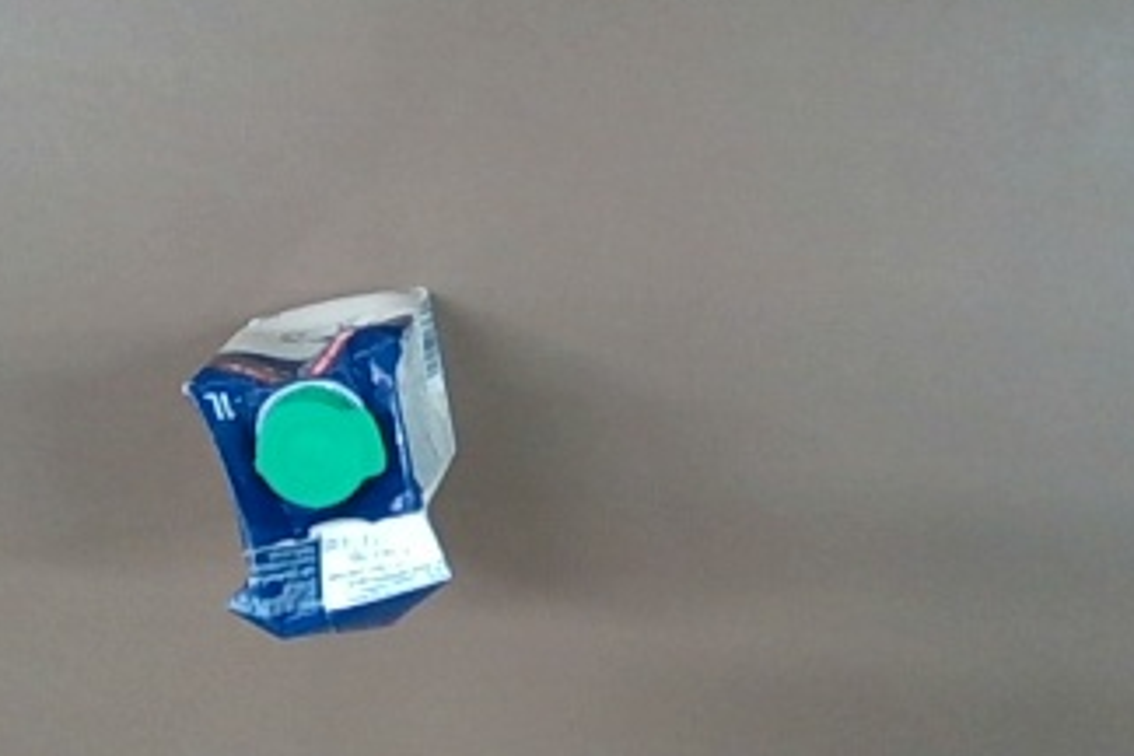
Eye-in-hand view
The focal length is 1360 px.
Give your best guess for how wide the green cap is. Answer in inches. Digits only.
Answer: 1.3
